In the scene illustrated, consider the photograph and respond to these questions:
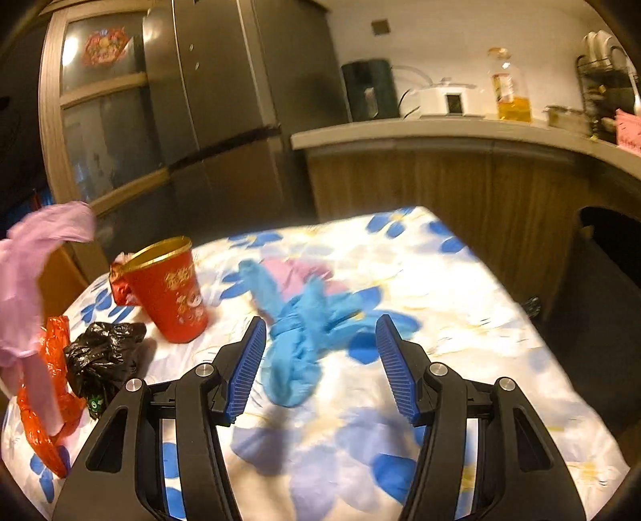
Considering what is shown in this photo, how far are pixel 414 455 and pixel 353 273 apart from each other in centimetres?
20.3

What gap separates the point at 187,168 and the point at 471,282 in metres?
1.114

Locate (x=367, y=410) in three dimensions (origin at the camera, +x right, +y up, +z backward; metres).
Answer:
(0.028, -0.087, -0.125)

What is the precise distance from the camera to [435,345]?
16.0 centimetres

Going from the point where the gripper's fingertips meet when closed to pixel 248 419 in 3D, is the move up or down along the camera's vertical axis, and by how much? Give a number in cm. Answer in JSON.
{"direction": "down", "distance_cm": 6.2}

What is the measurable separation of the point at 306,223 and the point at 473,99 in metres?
0.804

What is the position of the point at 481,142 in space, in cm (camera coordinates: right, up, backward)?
(44.6, 33.0, -51.4)

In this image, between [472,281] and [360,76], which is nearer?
[472,281]

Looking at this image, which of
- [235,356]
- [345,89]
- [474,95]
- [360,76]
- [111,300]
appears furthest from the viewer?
[345,89]

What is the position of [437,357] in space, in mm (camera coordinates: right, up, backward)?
(82, -67, -150)

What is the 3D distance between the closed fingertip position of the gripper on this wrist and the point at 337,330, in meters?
0.045

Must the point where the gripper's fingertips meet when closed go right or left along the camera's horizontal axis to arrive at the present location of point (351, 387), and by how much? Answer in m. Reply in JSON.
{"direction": "right", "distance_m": 0.019}

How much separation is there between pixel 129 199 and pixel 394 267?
1235 millimetres

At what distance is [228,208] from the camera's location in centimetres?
92.9

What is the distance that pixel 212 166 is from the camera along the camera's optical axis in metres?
0.850

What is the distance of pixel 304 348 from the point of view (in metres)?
0.148

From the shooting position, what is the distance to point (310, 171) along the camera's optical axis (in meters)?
0.827

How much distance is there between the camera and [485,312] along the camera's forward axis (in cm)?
17.8

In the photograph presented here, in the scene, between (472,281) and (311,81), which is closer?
(472,281)

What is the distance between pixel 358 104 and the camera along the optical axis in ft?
2.824

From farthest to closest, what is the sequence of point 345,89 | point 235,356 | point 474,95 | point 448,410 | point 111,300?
1. point 345,89
2. point 474,95
3. point 111,300
4. point 235,356
5. point 448,410

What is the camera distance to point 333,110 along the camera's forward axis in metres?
0.989

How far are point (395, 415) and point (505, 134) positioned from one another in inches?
27.80

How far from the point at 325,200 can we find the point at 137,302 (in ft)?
2.404

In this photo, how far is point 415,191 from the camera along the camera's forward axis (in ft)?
2.272

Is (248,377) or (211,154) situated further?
(211,154)

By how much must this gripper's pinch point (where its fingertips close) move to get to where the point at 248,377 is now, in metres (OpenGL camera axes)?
(-0.030, -0.010, 0.040)
